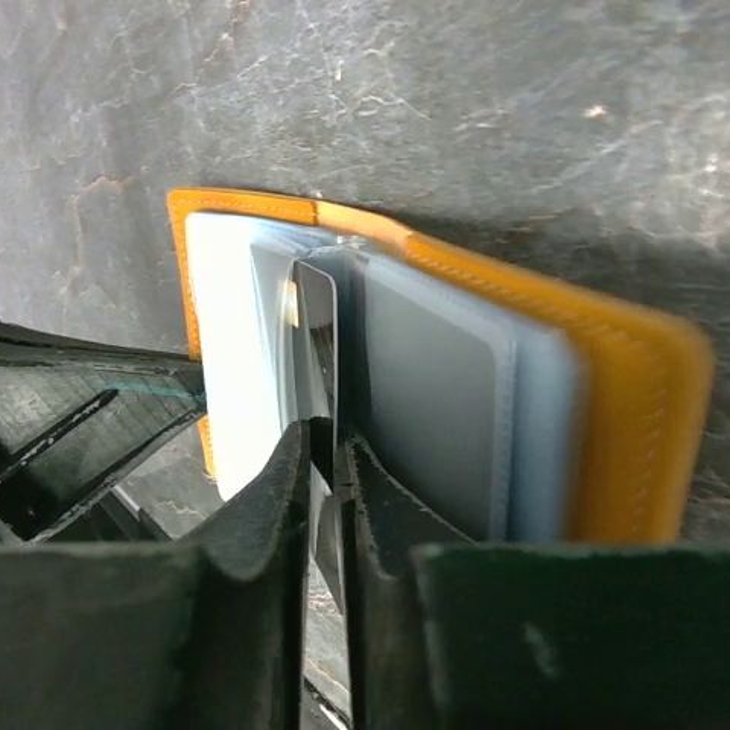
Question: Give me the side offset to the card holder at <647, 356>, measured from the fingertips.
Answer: 1.6 in right to line up with the card holder at <647, 356>.

